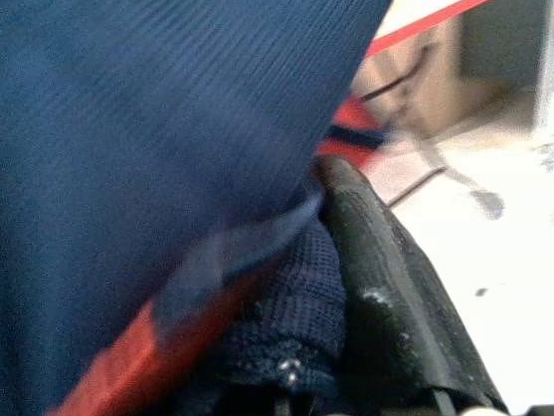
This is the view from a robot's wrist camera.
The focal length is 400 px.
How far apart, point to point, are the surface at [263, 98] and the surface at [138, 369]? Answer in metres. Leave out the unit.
0.052
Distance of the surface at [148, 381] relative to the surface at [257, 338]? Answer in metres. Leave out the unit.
0.026
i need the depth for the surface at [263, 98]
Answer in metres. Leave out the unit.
0.064
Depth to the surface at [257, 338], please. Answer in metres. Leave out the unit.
0.060
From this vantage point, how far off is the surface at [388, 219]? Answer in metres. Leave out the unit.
0.065
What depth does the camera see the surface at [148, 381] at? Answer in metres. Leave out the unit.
0.072
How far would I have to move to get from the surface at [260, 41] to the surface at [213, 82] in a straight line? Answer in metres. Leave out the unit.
0.010
